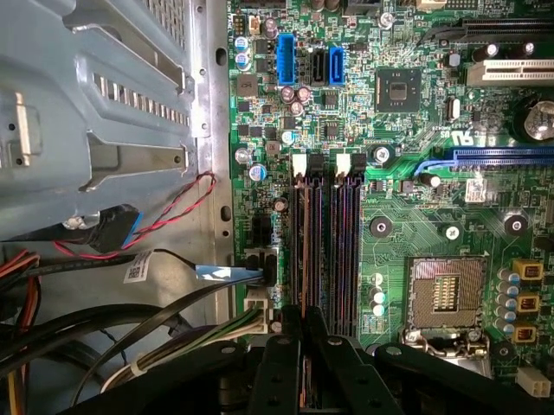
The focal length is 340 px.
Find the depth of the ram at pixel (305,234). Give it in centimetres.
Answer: 17.5 cm.
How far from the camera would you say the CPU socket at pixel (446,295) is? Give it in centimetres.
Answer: 19.1 cm.
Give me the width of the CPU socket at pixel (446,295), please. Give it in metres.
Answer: 0.041 m.
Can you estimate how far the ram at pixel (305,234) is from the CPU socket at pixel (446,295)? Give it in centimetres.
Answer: 8.9 cm.
